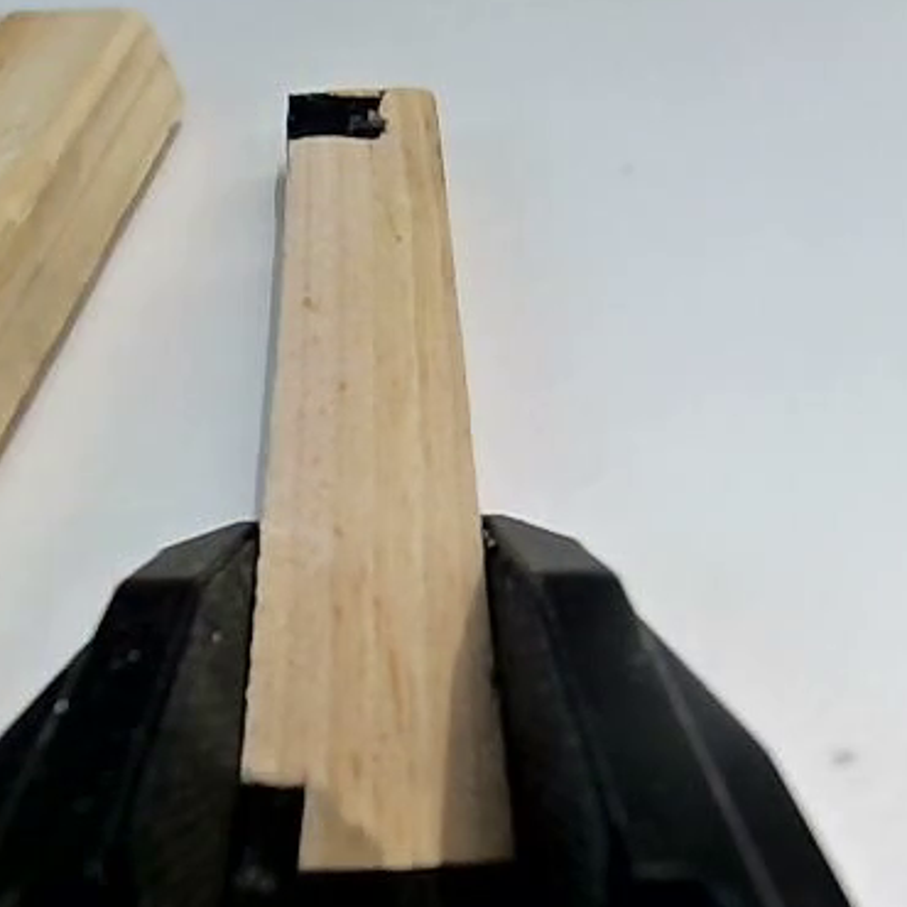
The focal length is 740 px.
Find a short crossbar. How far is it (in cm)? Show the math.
Pixel: (366, 442)
Opposite edges: (263, 491), (473, 470)
Span in the image = sqrt((473 - 263)^2 + (491 - 470)^2) = 211 px
Physical span ≈ 2.7 cm
Distance = focal length * physical span / span in the image = 740 * 2.7 / 211 = 9.5 cm
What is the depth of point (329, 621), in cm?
8.5
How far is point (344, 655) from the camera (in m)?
0.08
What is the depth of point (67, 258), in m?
0.13
